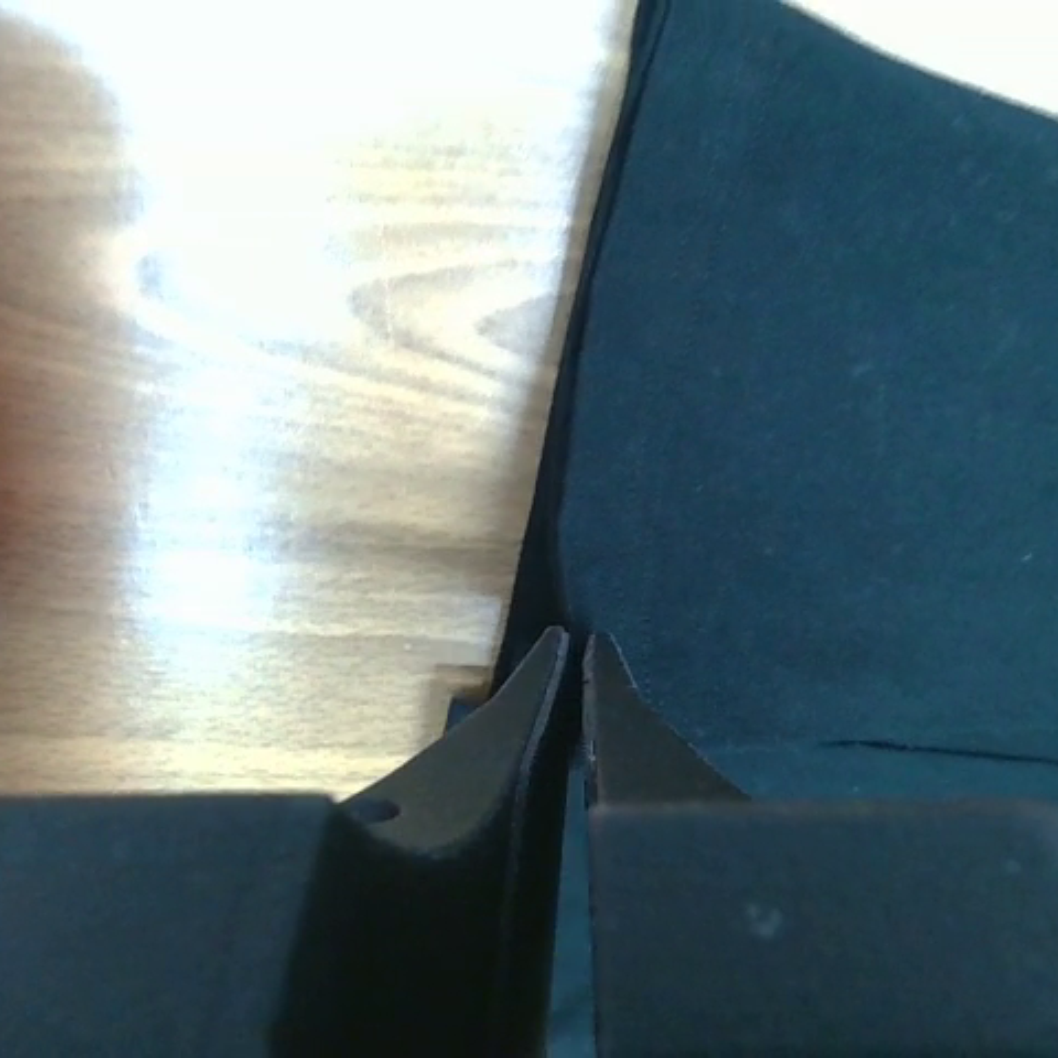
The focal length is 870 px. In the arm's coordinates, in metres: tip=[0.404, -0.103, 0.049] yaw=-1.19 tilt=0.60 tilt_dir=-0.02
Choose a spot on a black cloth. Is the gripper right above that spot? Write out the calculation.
Black cloth: at (926, 472)
Going straight down, the gripper lands at: (544, 589)
Gap right in the image ~ 0.081 m
Gap up in the image ~ 0.020 m
Image right, in the arm's axes = (cos(yaw), sin(yaw)) = (cos(-1.19), sin(-1.19)) = (0.372, -0.928)
Image up, in the arm's axes = (-sin(yaw), cos(yaw)) = (0.928, 0.372)
Move = gap right * image right + gap up * image up = 0.081 * (0.372, -0.928) + 0.020 * (0.928, 0.372) = (0.049, -0.068) m
Goal = tip + move = (0.404, -0.103) + (0.049, -0.068) = (0.453, -0.171) m
Length of the move = sqrt(0.049**2 + (-0.068)**2) = 0.084 m
Lined up (within 0.02 m)? 0.084 >= 0.02, so no
